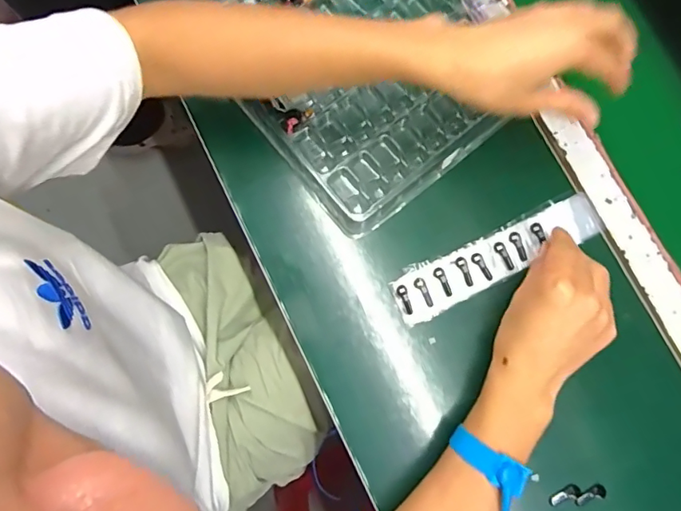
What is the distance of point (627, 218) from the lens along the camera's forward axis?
0.47m

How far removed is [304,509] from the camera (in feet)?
2.76

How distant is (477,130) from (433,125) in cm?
4.1

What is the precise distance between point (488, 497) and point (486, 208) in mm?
328

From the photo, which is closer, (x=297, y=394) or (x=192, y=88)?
(x=192, y=88)

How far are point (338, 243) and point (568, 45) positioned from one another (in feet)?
0.78

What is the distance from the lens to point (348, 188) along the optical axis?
17.70 inches

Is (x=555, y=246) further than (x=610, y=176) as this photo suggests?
No

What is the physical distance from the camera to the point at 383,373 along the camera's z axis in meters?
0.44

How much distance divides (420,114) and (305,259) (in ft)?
0.57

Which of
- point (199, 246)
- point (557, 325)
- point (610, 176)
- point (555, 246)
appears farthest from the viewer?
point (199, 246)

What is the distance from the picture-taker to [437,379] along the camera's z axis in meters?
0.44

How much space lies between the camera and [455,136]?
1.516 feet

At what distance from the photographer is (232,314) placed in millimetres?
593

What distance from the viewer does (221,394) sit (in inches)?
21.40

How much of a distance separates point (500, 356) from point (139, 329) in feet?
1.00

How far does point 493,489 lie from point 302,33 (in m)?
0.36

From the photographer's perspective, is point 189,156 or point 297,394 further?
point 189,156

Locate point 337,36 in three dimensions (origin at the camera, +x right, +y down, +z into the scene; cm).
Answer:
(-0.2, -15.8, 36.0)

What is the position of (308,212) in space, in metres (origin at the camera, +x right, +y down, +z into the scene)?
(-0.030, -0.040, 0.465)

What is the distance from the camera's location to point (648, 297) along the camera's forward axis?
45.8 centimetres

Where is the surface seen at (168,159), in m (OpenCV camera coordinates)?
(-0.424, -0.237, 1.234)

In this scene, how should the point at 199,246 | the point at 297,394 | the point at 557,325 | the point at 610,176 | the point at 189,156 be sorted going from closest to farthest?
the point at 557,325 < the point at 610,176 < the point at 297,394 < the point at 199,246 < the point at 189,156
